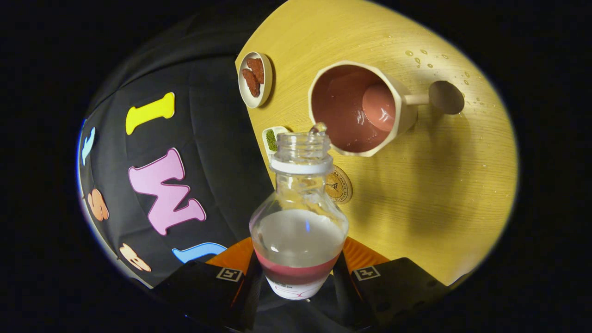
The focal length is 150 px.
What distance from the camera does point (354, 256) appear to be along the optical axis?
0.290ft

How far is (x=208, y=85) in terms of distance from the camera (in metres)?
0.51

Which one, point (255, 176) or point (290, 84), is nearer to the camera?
point (290, 84)

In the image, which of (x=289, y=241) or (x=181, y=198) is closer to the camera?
(x=289, y=241)

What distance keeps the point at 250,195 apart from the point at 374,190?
1.719ft

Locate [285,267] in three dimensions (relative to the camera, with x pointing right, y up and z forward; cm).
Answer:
(-0.9, -6.4, 7.3)

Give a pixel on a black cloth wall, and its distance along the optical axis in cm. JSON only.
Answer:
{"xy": [208, 139], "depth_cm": 52.9}

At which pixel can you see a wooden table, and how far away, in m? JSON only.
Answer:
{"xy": [416, 194], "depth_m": 0.162}

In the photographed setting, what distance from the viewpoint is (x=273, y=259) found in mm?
74

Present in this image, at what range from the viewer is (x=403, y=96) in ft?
0.25

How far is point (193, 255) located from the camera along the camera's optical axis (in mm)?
463

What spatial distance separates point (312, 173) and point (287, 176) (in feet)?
0.04

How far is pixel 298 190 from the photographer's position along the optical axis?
0.269 feet

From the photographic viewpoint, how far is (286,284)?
8.3cm

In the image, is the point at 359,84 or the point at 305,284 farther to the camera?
the point at 359,84

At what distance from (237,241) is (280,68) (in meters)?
0.75

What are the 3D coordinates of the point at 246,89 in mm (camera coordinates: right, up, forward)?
(-171, 302, 388)

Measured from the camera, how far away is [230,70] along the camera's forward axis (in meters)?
0.55

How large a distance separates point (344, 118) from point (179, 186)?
642 millimetres
